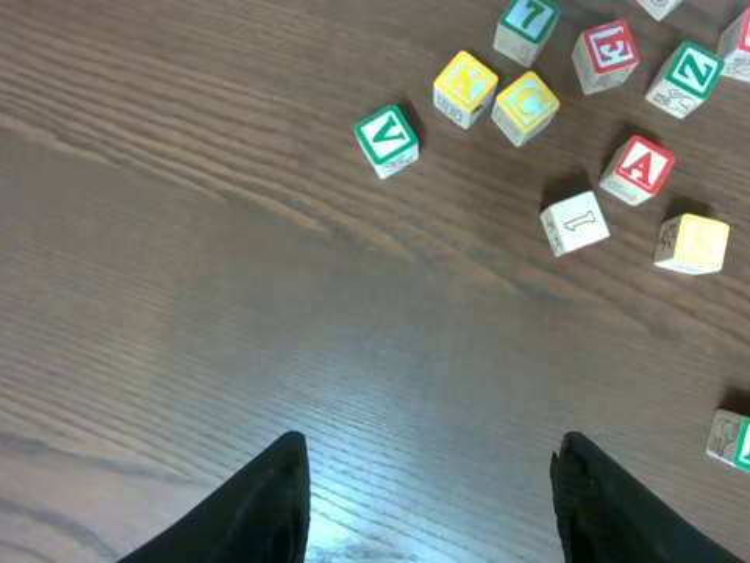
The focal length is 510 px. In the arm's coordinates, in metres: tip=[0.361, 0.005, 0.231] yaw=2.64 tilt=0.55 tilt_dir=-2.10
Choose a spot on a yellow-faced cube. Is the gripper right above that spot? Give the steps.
Yellow-faced cube: at (692, 243)
Going straight down, the gripper lands at: (420, 368)
Gap right in the image ≈ 0.166 m
Gap up in the image ≈ 0.078 m
Image right, in the arm's axes = (cos(yaw), sin(yaw)) = (cos(2.64), sin(2.64)) = (-0.877, 0.481)
Image up, in the arm's axes = (-sin(yaw), cos(yaw)) = (-0.481, -0.877)
Move = gap right * image right + gap up * image up = 0.166 * (-0.877, 0.481) + 0.078 * (-0.481, -0.877) = (-0.183, 0.011) m
Target = tip + move = (0.361, 0.005) + (-0.183, 0.011) = (0.178, 0.016) m
Length of the move = sqrt((-0.183)^2 + 0.011^2) = 0.183 m
Lined up (within 0.02 m)? 0.183 >= 0.02, so no
